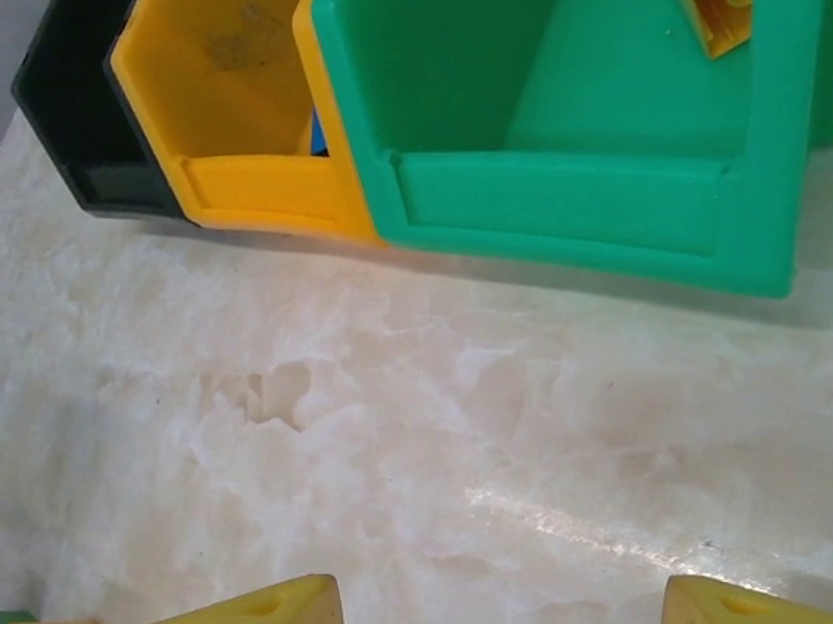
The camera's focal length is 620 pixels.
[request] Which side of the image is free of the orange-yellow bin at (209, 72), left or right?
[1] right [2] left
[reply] 1
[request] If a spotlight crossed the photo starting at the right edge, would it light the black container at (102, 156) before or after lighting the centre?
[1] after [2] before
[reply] 1
